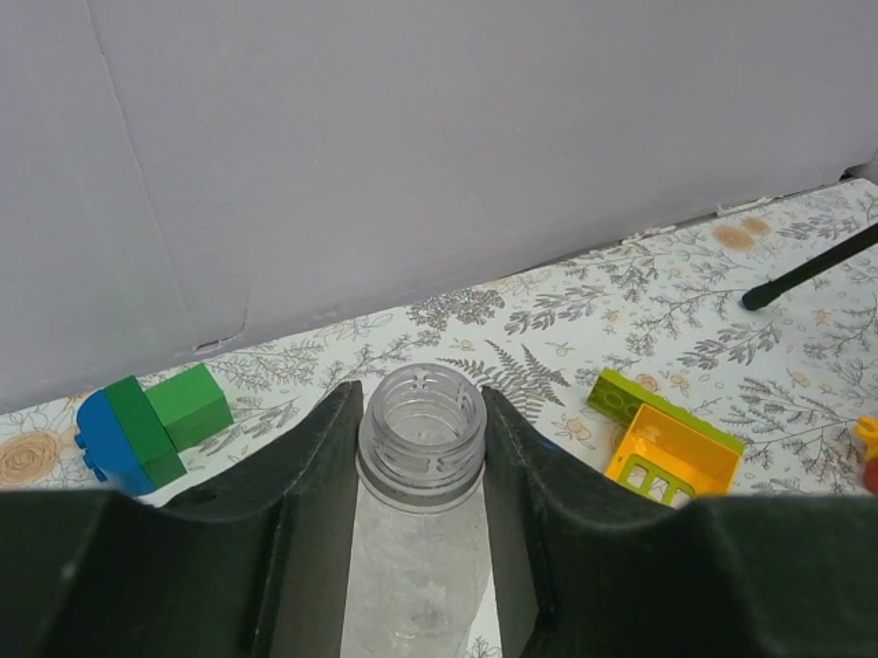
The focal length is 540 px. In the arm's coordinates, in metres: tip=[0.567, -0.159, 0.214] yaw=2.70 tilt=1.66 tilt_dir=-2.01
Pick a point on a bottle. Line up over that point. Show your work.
Bottle: pixel (419, 551)
Going straight down, the gripper lands at: (423, 398)
Error right in the image: about 0.000 m
Error up in the image: about -0.035 m
Image right, in the arm's axes = (cos(yaw), sin(yaw)) = (cos(2.70), sin(2.70)) = (-0.904, 0.427)
Image up, in the arm's axes = (-sin(yaw), cos(yaw)) = (-0.427, -0.904)
Move = error right * image right + error up * image up = 0.000 * (-0.904, 0.427) + (-0.035) * (-0.427, -0.904) = (0.015, 0.032) m
Goal = tip + move = (0.567, -0.159) + (0.015, 0.032) = (0.582, -0.127) m
Distance to move = sqrt(0.015^2 + 0.032^2) = 0.035 m
Lined up before moving (within 0.02 m)? 0.035 >= 0.02, so no
